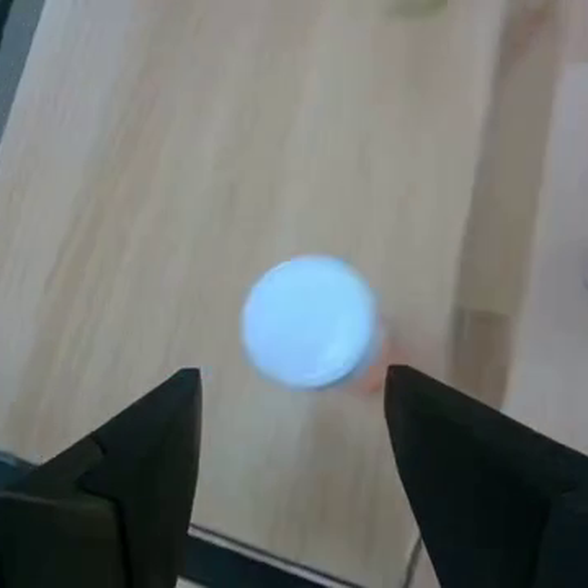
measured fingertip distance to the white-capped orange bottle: 0.7 in.
